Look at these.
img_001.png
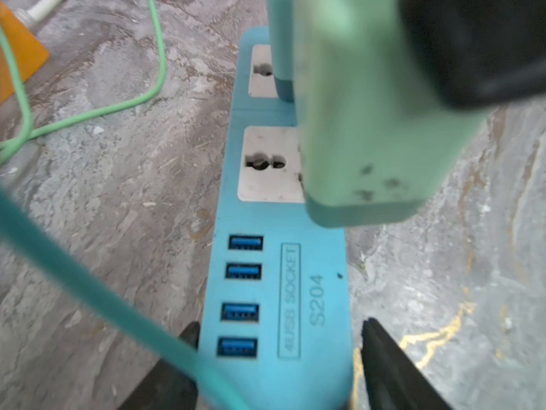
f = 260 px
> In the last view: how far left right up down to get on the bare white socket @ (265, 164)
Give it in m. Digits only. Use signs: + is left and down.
[+0.007, -0.046]
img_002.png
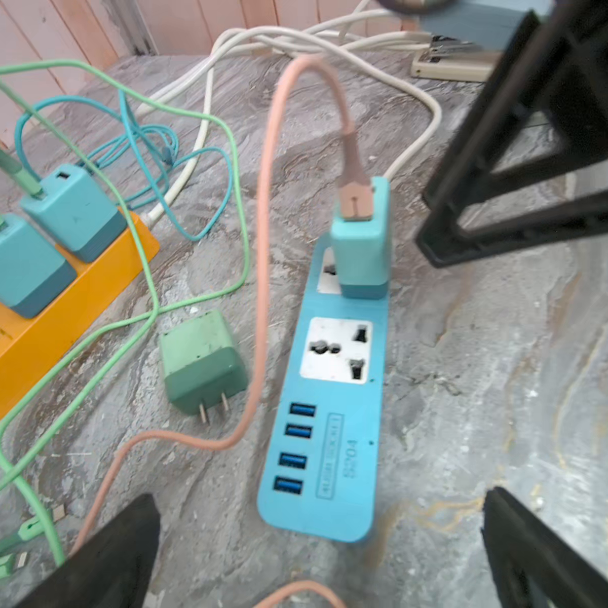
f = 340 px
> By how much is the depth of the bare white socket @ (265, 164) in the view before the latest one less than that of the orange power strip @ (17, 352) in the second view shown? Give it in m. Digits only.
0.100
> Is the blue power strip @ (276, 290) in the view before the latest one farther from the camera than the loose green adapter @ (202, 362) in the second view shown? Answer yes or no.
no
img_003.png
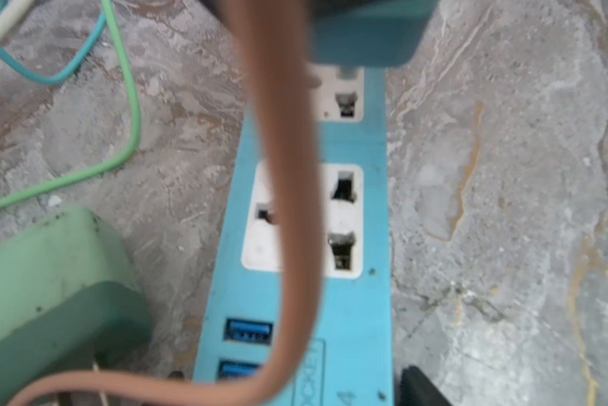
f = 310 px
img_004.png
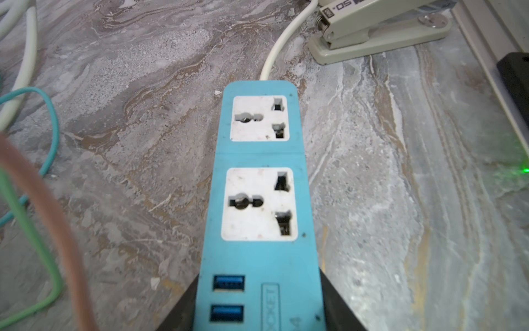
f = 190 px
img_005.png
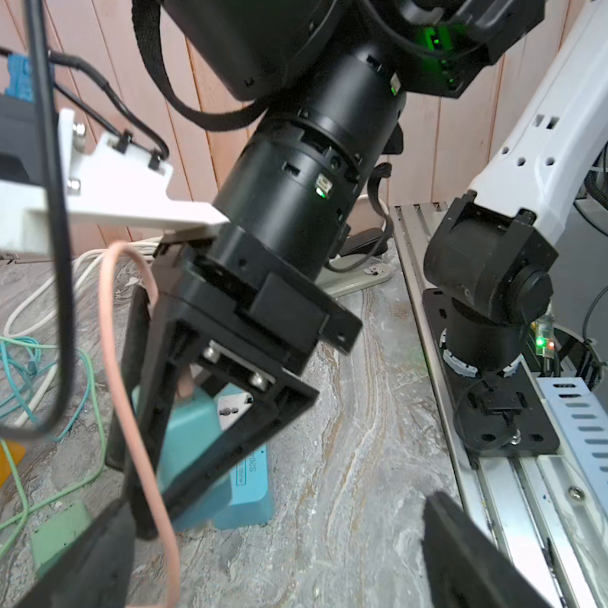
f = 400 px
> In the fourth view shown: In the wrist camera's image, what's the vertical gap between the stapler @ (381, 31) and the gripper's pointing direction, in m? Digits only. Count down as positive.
-0.118
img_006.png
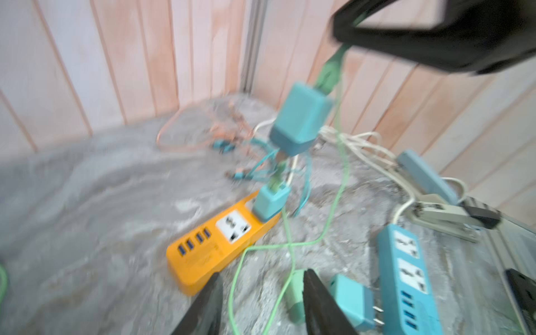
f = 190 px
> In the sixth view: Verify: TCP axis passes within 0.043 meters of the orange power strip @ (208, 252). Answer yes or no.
no
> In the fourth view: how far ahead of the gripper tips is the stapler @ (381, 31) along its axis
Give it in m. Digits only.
0.151
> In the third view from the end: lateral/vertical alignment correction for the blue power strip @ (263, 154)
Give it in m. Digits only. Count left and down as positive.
[-0.002, -0.051]
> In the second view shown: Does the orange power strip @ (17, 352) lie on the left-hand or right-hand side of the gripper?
left
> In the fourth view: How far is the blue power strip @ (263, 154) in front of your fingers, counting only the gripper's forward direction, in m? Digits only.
0.027
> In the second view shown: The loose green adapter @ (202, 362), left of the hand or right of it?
left
